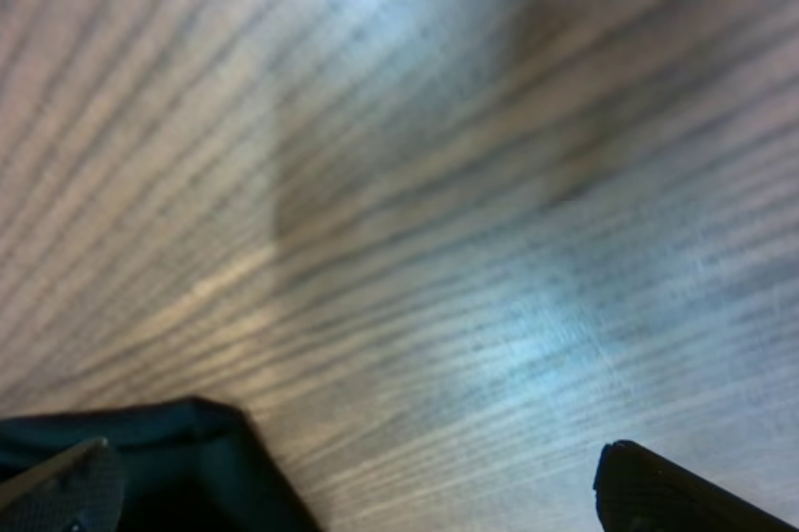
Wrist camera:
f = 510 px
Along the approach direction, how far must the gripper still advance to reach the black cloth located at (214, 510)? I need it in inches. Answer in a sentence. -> The axial distance from the jaws to the black cloth located at (214, 510) is 3.5 in.
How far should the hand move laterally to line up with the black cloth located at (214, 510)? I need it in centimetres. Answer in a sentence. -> To line the gripper up with the black cloth located at (214, 510), it needs to move 6.4 cm left.
